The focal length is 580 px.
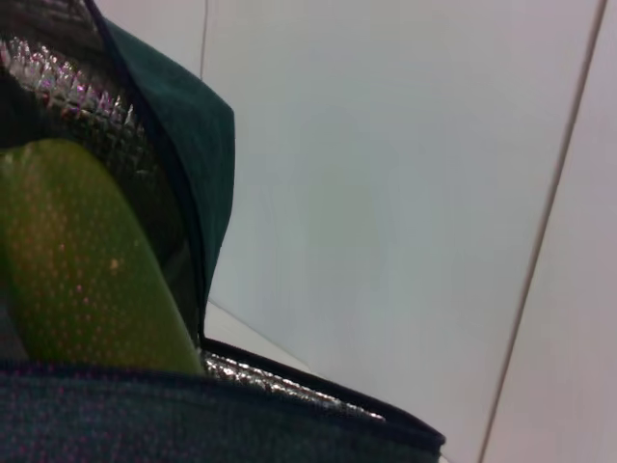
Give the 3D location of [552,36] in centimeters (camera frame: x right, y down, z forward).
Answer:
(13.8, -11.5, 34.2)

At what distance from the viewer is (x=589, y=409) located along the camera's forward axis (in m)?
0.35

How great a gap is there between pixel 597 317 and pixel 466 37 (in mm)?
191

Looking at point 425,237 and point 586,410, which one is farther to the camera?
point 425,237

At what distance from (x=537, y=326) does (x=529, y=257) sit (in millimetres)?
44

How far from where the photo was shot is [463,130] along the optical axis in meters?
0.39

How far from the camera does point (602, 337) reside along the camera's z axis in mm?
340

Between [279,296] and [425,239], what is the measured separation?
16.9cm

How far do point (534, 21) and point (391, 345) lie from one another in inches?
9.55

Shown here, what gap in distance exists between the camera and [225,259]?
58.3 cm

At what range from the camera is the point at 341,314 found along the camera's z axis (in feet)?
1.57

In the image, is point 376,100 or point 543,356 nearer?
point 543,356

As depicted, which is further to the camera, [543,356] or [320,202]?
[320,202]

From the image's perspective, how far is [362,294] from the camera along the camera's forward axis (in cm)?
46.1

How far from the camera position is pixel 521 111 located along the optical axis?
0.36 meters

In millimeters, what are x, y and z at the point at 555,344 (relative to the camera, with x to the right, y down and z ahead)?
(147, 67, 359)

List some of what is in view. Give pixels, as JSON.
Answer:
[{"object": "cucumber", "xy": [86, 260]}]

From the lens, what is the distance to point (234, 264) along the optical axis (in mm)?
573
